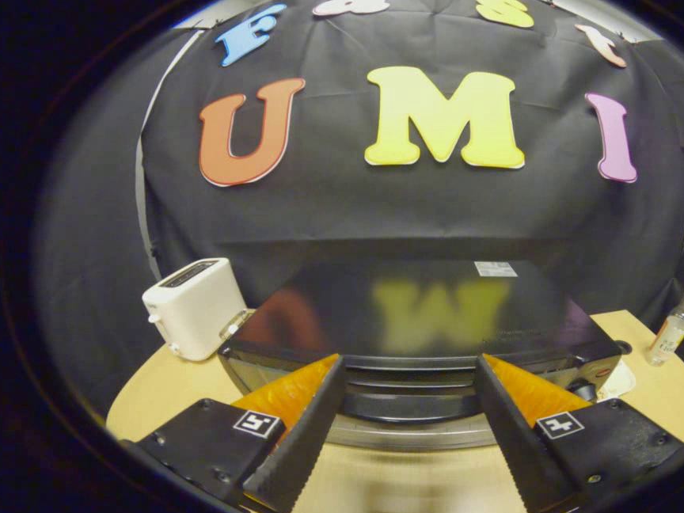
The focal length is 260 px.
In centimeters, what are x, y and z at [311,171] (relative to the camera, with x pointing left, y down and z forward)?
(7.6, -21.0, 52.9)

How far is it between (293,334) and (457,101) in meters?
0.586

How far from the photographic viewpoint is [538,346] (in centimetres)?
12.9

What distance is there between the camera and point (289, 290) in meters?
0.284

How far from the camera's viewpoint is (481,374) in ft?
0.369

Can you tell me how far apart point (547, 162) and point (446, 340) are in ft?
1.754

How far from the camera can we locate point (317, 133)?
507 millimetres

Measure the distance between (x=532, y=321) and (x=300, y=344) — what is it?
0.622 feet

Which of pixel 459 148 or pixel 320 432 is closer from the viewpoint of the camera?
pixel 320 432

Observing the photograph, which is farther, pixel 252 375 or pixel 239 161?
pixel 239 161

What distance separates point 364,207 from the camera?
1.714 ft

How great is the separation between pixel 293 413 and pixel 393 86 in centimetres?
63.9

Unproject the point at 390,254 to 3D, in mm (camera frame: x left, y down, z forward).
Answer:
(-101, -5, 528)

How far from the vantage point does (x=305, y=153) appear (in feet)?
1.714

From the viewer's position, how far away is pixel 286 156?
531 millimetres

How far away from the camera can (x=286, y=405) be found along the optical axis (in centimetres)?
9.3

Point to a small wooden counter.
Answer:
(162, 385)
